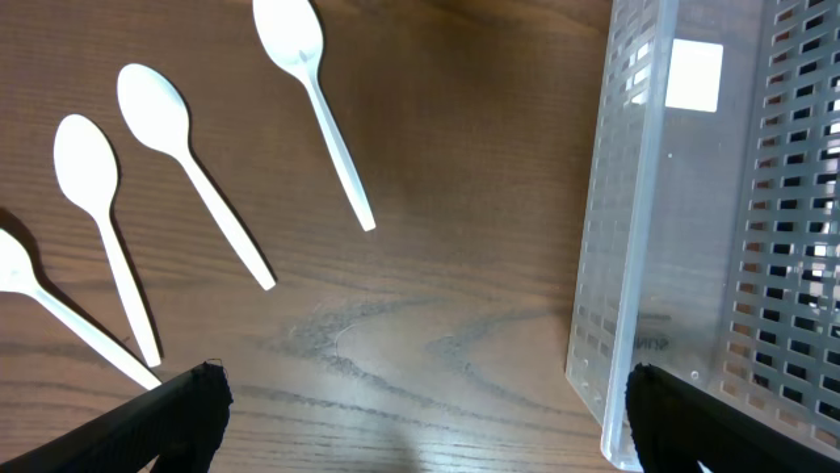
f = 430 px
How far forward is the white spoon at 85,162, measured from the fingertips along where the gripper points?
19.2 centimetres
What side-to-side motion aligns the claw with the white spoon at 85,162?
left 21.6 centimetres
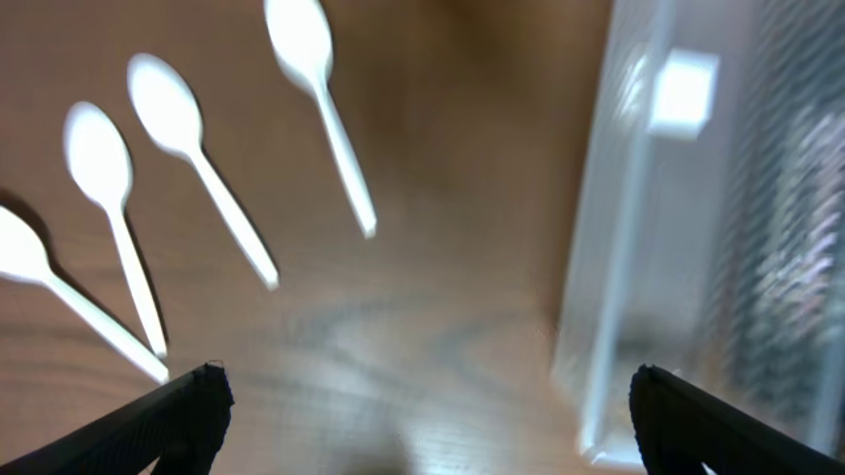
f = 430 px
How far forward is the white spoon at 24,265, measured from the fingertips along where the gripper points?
17.0 centimetres
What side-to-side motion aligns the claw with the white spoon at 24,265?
left 26.3 centimetres
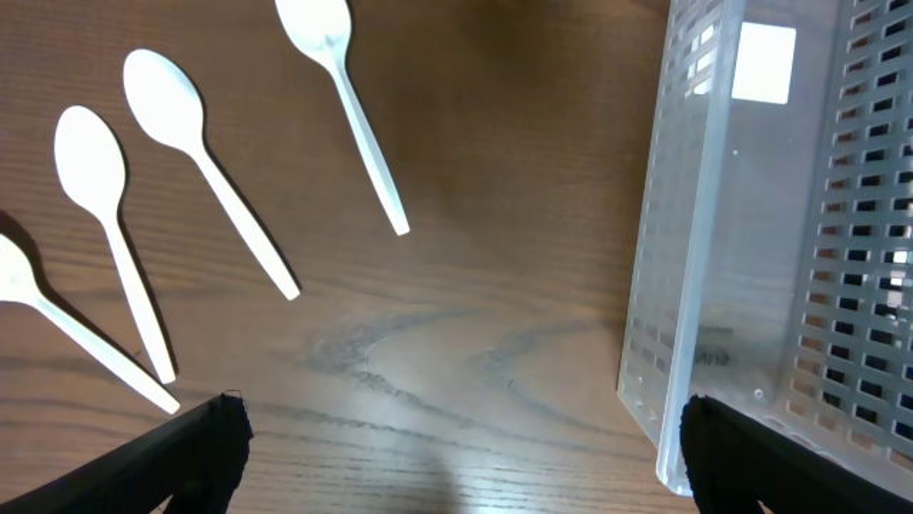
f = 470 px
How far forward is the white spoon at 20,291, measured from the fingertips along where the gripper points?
15.8 centimetres
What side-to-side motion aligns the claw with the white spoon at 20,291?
left 25.4 centimetres
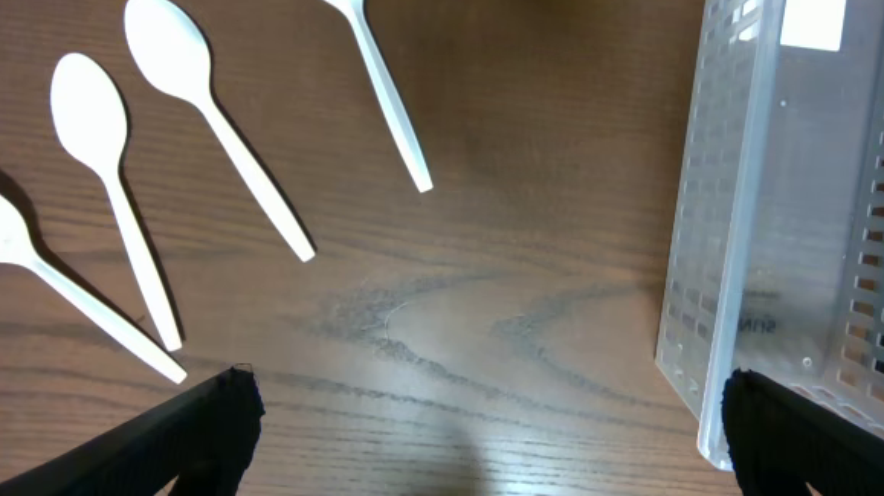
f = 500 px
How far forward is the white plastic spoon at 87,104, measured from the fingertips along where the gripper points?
19.4 centimetres
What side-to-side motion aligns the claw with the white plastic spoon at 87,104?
left 21.5 centimetres
